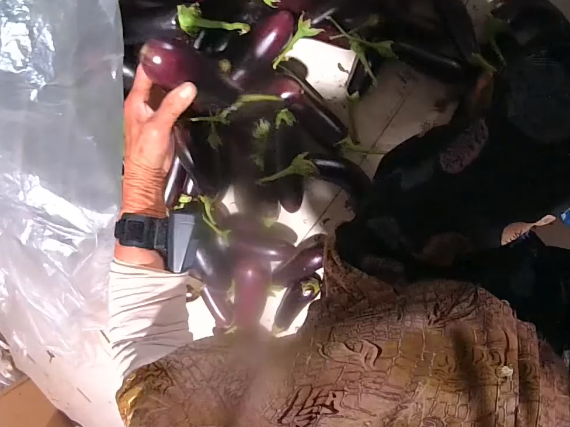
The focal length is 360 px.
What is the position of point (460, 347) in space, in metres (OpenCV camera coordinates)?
(0.145, 0.111, 0.255)

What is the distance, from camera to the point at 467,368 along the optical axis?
0.750ft

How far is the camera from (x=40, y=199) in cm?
47.1

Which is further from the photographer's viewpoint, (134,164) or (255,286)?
(255,286)

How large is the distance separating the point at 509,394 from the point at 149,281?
35.3 centimetres

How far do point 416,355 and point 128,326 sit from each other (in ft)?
0.933

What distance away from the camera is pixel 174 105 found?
1.120 ft

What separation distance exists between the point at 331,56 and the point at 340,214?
31.1cm

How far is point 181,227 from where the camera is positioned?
0.373 meters

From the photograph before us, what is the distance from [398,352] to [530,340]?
12.5 centimetres

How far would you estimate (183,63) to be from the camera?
332 millimetres

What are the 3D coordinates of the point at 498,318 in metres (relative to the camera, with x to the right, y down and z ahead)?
(0.186, 0.093, 0.262)

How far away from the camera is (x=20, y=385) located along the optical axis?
1733 millimetres

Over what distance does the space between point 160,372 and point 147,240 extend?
0.144 m

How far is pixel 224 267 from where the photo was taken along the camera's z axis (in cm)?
78.3

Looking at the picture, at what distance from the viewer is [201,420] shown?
0.720 ft

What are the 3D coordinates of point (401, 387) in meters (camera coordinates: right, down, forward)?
(0.086, 0.126, 0.229)

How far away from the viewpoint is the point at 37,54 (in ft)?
0.976

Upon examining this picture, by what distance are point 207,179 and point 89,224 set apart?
0.266 metres
